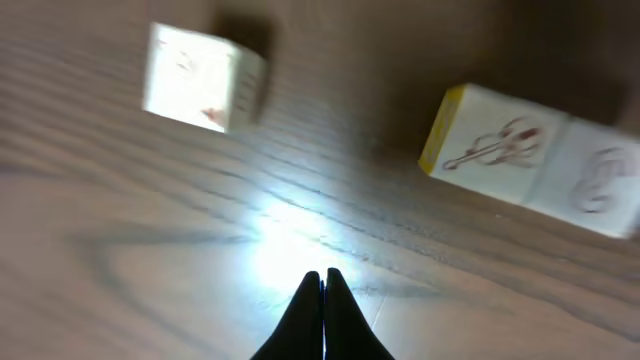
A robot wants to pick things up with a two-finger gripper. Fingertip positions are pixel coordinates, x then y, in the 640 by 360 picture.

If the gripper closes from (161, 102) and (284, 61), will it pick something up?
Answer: Yes

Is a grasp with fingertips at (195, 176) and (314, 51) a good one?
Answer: No

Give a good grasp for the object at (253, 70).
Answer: [[175, 17], [263, 150]]

